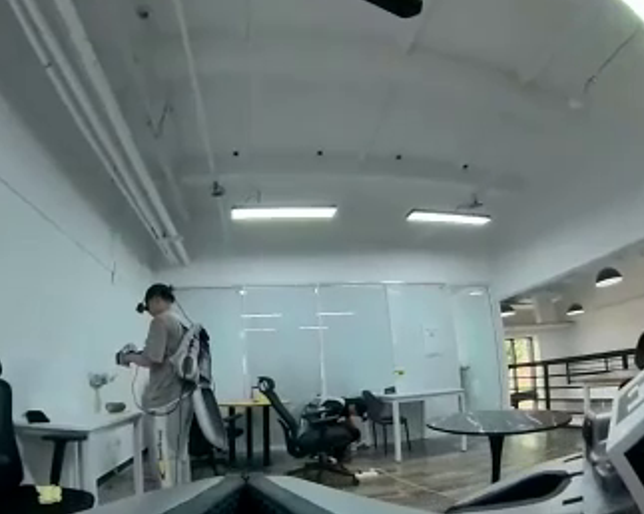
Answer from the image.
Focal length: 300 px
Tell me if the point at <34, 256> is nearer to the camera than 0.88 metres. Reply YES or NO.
NO
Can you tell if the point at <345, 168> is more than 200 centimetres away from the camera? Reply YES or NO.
YES
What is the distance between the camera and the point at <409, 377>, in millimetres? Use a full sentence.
The point at <409, 377> is at a depth of 4172 millimetres.
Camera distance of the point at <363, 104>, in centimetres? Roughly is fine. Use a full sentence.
In this image, the depth of the point at <363, 104> is roughly 328 centimetres.
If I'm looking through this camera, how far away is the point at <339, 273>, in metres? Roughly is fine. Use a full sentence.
The z-distance from the camera to the point at <339, 273> is 4.54 metres.
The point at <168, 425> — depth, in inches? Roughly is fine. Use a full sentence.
Looking through the camera, the point at <168, 425> is about 59 inches away.
